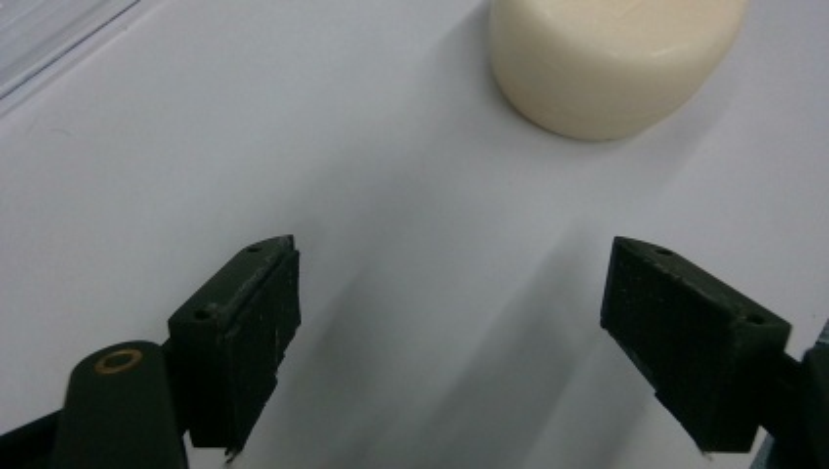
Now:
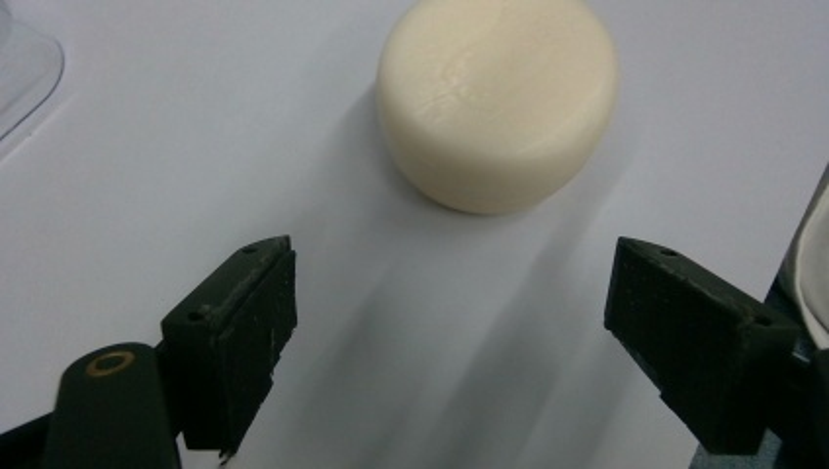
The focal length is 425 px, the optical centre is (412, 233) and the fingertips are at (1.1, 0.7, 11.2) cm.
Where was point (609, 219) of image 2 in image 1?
[703, 162]
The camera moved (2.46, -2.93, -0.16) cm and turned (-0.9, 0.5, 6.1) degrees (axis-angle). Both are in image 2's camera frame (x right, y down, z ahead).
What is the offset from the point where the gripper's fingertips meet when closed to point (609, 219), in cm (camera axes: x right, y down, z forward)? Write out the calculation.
Same point in image 1: (703, 162)
Lens distortion: small
Without the rotation = (703, 162) rotated by (0.9, -0.5, -6.1) degrees = (689, 125)
Disparity in y = 125 − 219 = -94 px
Pixels from centre = 125 − 233 = -108 px
Depth = (focal length × move down − pixels from centre × move ahead) / disparity = (425 × (-2.93) − (-108) × (-0.16)) / (-94) = (-1245.25 − 17.28) / (-94) = -1262.53 / (-94) = 13.4 cm
Right of the camera = (x − centre x) × depth / focal length = (609 − 412) × 13.4 / 425 = 6.2 cm
Down from the camera = (y − centre y) × depth / focal length = (219 − 233) × 13.4 / 425 = -0.4 cm
Offset = (right, down, depth) − fingertips = (6.2, -0.4, 13.4) − (1.1, 0.7, 11.2) = (5.1, -1.1, 2.2) cm
Is that point where the fingertips would close? no
